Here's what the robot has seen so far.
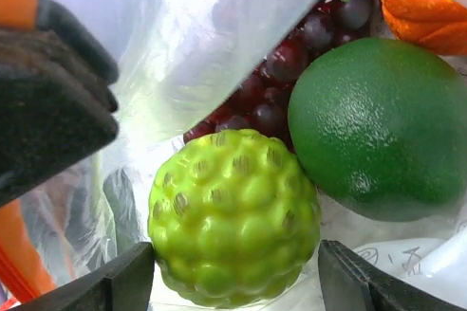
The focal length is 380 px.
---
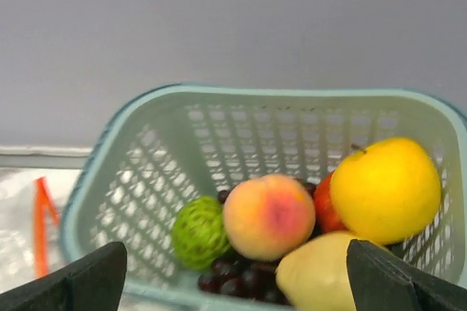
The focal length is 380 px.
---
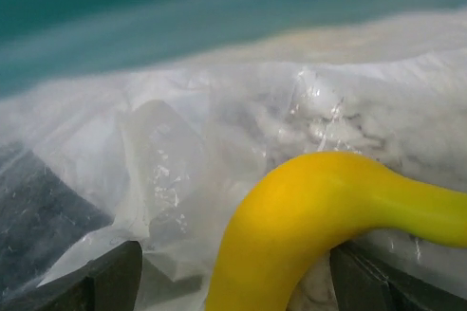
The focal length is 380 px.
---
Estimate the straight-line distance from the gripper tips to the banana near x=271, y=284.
Approximately 2.1 centimetres.
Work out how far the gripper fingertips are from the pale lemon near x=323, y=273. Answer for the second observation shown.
Approximately 13.4 centimetres.
